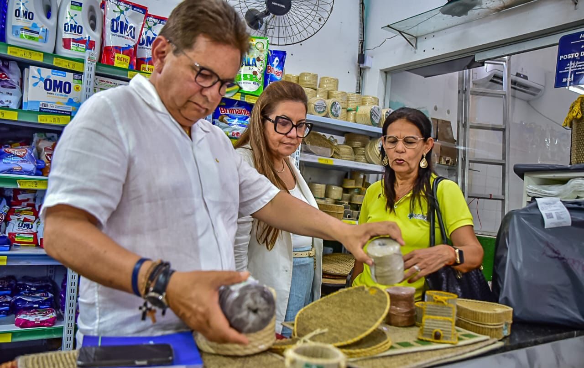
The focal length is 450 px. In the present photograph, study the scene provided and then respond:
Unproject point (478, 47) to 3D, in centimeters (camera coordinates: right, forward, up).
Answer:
(165, 398, 121)

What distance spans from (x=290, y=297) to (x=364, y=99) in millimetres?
2474

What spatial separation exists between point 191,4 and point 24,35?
1.83m

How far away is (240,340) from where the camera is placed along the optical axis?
37.9 inches

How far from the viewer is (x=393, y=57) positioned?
186 inches

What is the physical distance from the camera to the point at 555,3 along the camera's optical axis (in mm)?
3391

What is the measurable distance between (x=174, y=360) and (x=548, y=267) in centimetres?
151

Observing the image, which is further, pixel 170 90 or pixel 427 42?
pixel 427 42

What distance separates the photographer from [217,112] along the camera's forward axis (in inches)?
125

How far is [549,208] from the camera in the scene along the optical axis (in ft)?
5.93

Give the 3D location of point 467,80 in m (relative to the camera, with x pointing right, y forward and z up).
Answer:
(1.80, 4.58, 1.06)

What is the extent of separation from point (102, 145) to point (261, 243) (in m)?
1.08

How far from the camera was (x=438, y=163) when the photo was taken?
437 cm

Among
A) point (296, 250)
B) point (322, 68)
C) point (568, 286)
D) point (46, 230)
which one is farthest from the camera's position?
point (322, 68)

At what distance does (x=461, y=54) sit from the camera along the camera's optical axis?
13.8 ft

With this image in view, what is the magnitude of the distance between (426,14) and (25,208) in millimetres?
3483

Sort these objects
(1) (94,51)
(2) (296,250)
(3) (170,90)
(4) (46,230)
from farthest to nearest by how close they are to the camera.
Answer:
(1) (94,51), (2) (296,250), (3) (170,90), (4) (46,230)

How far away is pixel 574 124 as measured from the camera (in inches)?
97.0

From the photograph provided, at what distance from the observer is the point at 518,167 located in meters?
2.42

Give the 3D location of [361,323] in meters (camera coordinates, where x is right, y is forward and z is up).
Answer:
(0.18, 1.16, -0.36)

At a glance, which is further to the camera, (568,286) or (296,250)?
(296,250)

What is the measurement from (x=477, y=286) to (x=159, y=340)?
1.36 metres
